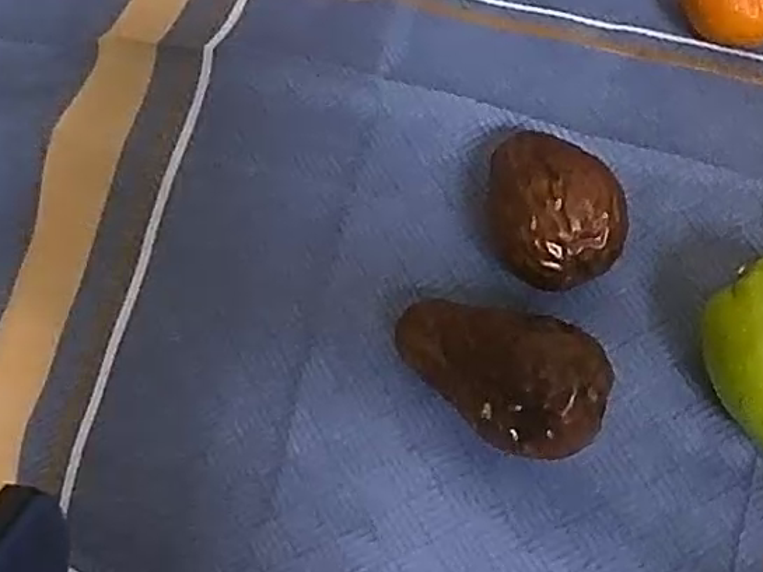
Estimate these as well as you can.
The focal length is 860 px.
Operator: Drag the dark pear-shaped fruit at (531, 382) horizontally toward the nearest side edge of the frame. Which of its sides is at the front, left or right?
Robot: right
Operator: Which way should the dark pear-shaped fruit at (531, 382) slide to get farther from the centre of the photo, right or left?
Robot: right
